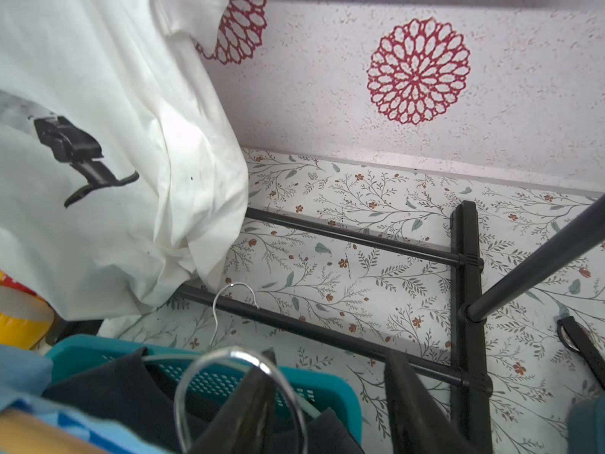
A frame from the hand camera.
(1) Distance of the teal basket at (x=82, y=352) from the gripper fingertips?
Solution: approx. 0.353 meters
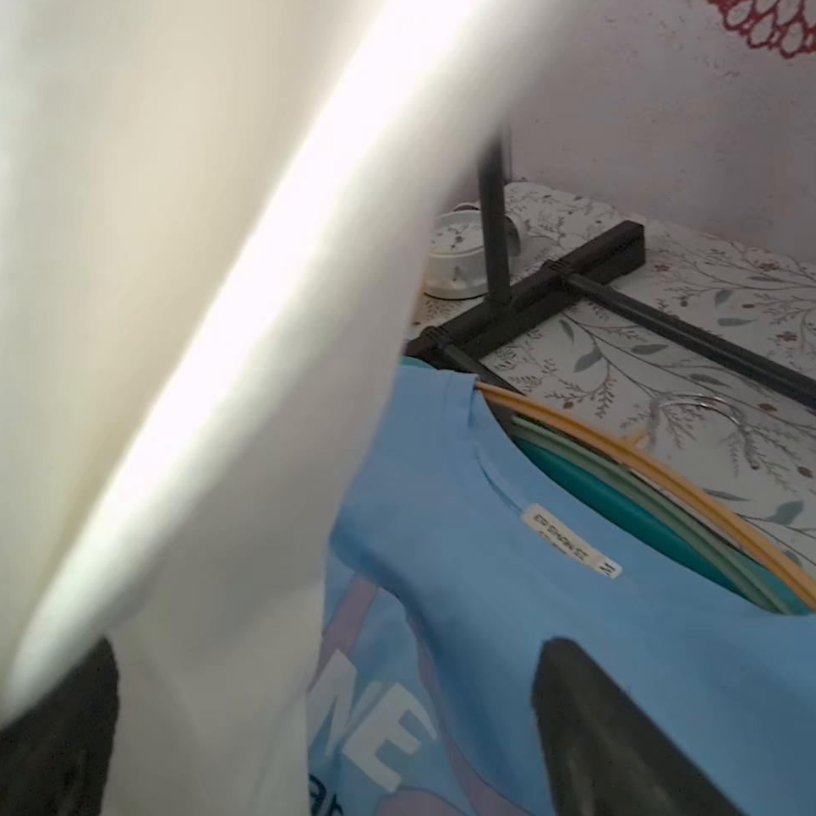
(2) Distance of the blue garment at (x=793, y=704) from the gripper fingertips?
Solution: approx. 0.199 meters
